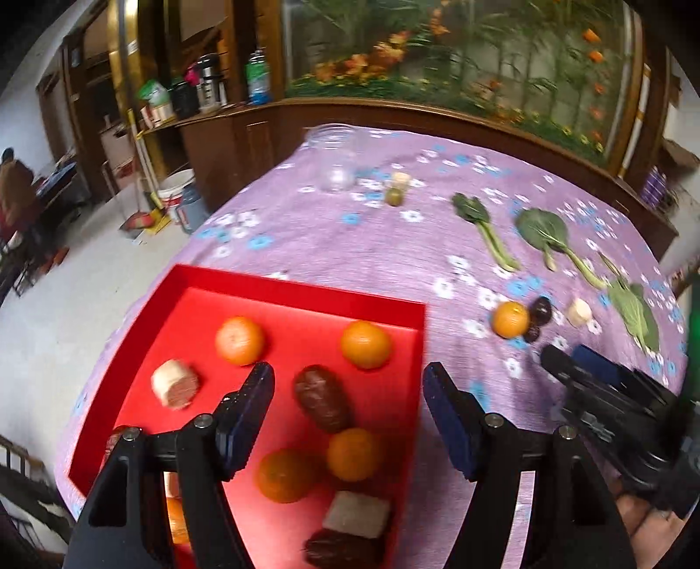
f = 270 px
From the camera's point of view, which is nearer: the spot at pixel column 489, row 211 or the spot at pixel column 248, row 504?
spot at pixel column 248, row 504
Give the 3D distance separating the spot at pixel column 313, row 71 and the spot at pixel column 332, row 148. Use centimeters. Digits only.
116.2
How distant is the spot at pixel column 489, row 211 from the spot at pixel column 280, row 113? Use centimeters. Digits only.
125.4
